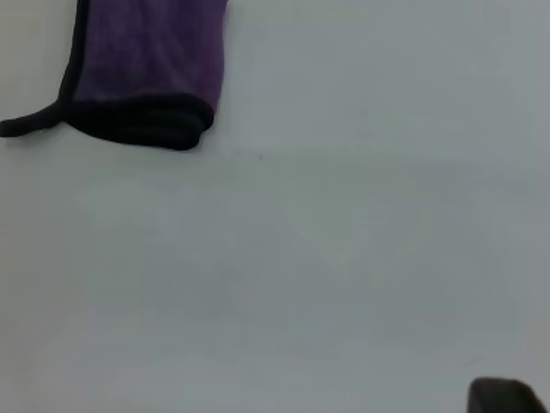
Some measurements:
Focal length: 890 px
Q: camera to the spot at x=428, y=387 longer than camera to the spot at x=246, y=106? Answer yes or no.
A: No.
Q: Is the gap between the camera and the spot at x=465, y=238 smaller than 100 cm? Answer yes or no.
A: Yes.
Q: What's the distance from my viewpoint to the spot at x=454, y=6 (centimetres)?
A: 60.7 cm.
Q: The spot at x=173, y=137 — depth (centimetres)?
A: 54.6 cm.
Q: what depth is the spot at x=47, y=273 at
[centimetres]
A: 51.2 cm.
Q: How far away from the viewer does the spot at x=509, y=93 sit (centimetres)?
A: 57.2 cm.
